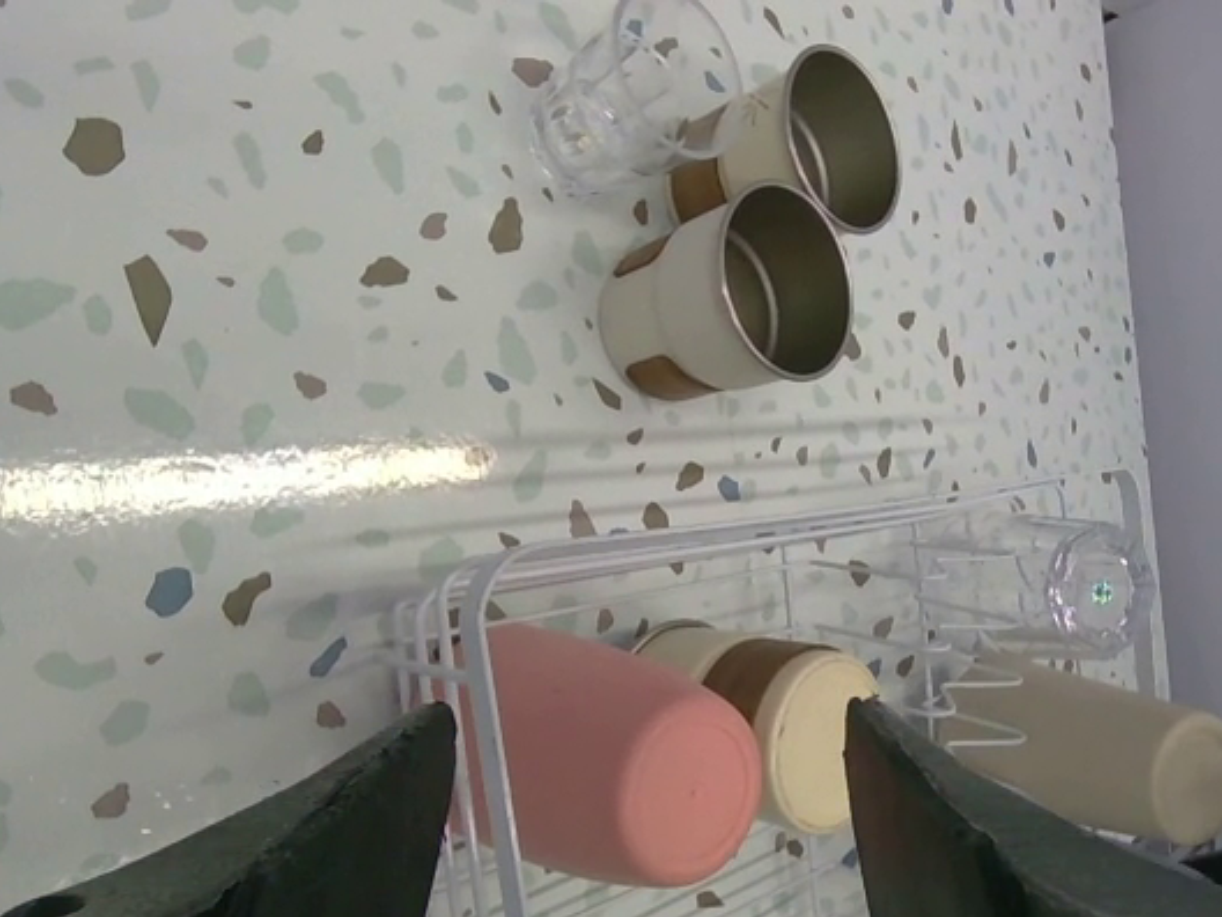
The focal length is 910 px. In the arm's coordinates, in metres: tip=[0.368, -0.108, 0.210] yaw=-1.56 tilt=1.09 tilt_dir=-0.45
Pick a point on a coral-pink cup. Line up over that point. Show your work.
Coral-pink cup: pixel (632, 765)
Spot straight below the gripper: (281, 670)
Offset right in the image: about 0.050 m
Offset up in the image: about -0.021 m
Image right, in the arm's axes = (cos(yaw), sin(yaw)) = (cos(-1.56), sin(-1.56)) = (0.011, -1.000)
Image up, in the arm's axes = (-sin(yaw), cos(yaw)) = (1.000, 0.011)
Move = offset right * image right + offset up * image up = 0.050 * (0.011, -1.000) + (-0.021) * (1.000, 0.011) = (-0.020, -0.050) m
Target = tip + move = (0.368, -0.108) + (-0.020, -0.050) = (0.348, -0.158) m
Distance to move = sqrt((-0.020)^2 + (-0.050)^2) = 0.054 m
Lined up to begin with (within 0.02 m)? 0.054 >= 0.02, so no
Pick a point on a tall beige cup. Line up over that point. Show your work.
Tall beige cup: pixel (1128, 763)
Spot straight below the gripper: (281, 670)
Offset right in the image: about 0.321 m
Offset up in the image: about -0.043 m
Image right, in the arm's axes = (cos(yaw), sin(yaw)) = (cos(-1.56), sin(-1.56)) = (0.011, -1.000)
Image up, in the arm's axes = (-sin(yaw), cos(yaw)) = (1.000, 0.011)
Move = offset right * image right + offset up * image up = 0.321 * (0.011, -1.000) + (-0.043) * (1.000, 0.011) = (-0.039, -0.321) m
Target = tip + move = (0.368, -0.108) + (-0.039, -0.321) = (0.329, -0.429) m
Distance to move = sqrt((-0.039)^2 + (-0.321)^2) = 0.323 m
Lined up to begin with (within 0.02 m)? 0.323 >= 0.02, so no
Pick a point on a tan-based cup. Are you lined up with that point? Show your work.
Tan-based cup: pixel (730, 336)
Spot straight below the gripper: (281, 670)
Offset right in the image: about 0.130 m
Offset up in the image: about 0.124 m
Image right, in the arm's axes = (cos(yaw), sin(yaw)) = (cos(-1.56), sin(-1.56)) = (0.011, -1.000)
Image up, in the arm's axes = (-sin(yaw), cos(yaw)) = (1.000, 0.011)
Move = offset right * image right + offset up * image up = 0.130 * (0.011, -1.000) + 0.124 * (1.000, 0.011) = (0.125, -0.129) m
Target = tip + move = (0.368, -0.108) + (0.125, -0.129) = (0.493, -0.237) m
Distance to move = sqrt(0.125^2 + (-0.129)^2) = 0.180 m
Lined up (within 0.02 m)? 0.180 >= 0.02, so no
